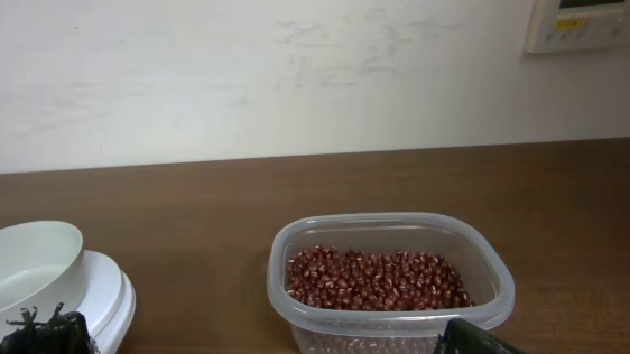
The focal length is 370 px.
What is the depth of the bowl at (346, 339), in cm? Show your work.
Real size ≈ 15.7 cm
Opposite edges: (267, 291), (513, 291)
Size in pixels = 513 − 267 = 246 px
Depth = focal length × real size ÷ size in pixels = 370 × 15.7 ÷ 246 = 23.6 cm
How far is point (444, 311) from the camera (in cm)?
21.4
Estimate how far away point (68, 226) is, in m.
0.313
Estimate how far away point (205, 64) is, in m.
0.558
